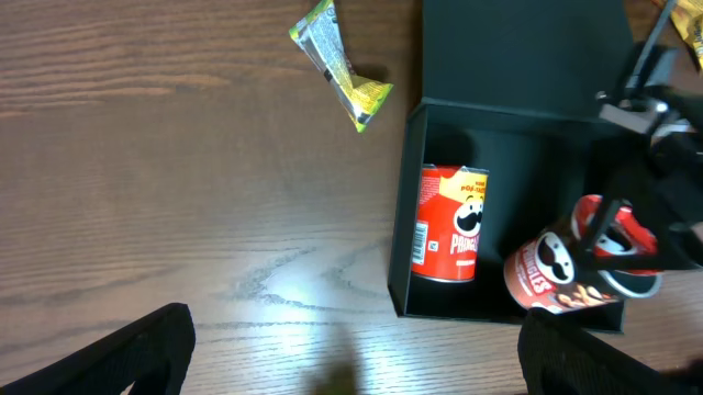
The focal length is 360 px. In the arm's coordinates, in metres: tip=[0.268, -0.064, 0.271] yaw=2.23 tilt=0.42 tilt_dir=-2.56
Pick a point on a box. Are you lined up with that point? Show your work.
Box: at (523, 58)
Going straight down, the gripper lands at: (344, 218)
Gap right in the image ~ 0.147 m
Gap up in the image ~ 0.143 m
Image right, in the arm's axes = (cos(yaw), sin(yaw)) = (cos(2.23), sin(2.23)) = (-0.612, 0.790)
Image up, in the arm's axes = (-sin(yaw), cos(yaw)) = (-0.790, -0.612)
Move = gap right * image right + gap up * image up = 0.147 * (-0.612, 0.790) + 0.143 * (-0.790, -0.612) = (-0.203, 0.029) m
New position = tip + move = (0.268, -0.064) + (-0.203, 0.029) = (0.065, -0.035) m
Length of the move = sqrt((-0.203)**2 + 0.029**2) = 0.205 m
Lined up (within 0.02 m)? 0.205 >= 0.02, so no
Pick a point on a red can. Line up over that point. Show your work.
Red can: at (453, 188)
Going straight down, the gripper lands at: (344, 218)
Gap right in the image ~ 0.092 m
Gap up in the image ~ 0.034 m
Image right, in the arm's axes = (cos(yaw), sin(yaw)) = (cos(2.23), sin(2.23)) = (-0.612, 0.790)
Image up, in the arm's axes = (-sin(yaw), cos(yaw)) = (-0.790, -0.612)
Move = gap right * image right + gap up * image up = 0.092 * (-0.612, 0.790) + 0.034 * (-0.790, -0.612) = (-0.083, 0.052) m
New position = tip + move = (0.268, -0.064) + (-0.083, 0.052) = (0.185, -0.012) m
Length of the move = sqrt((-0.083)**2 + 0.052**2) = 0.098 m
Lined up before the move (within 0.02 m)? 0.098 >= 0.02, so no
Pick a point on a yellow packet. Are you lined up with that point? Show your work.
Yellow packet: at (363, 92)
Going straight down, the gripper lands at: (344, 218)
Gap right in the image ~ 0.016 m
Gap up in the image ~ 0.122 m
Image right, in the arm's axes = (cos(yaw), sin(yaw)) = (cos(2.23), sin(2.23)) = (-0.612, 0.790)
Image up, in the arm's axes = (-sin(yaw), cos(yaw)) = (-0.790, -0.612)
Move = gap right * image right + gap up * image up = 0.016 * (-0.612, 0.790) + 0.122 * (-0.790, -0.612) = (-0.106, -0.062) m
New position = tip + move = (0.268, -0.064) + (-0.106, -0.062) = (0.162, -0.126) m
Length of the move = sqrt((-0.106)**2 + (-0.062)**2) = 0.123 m
Lined up (within 0.02 m)? 0.123 >= 0.02, so no
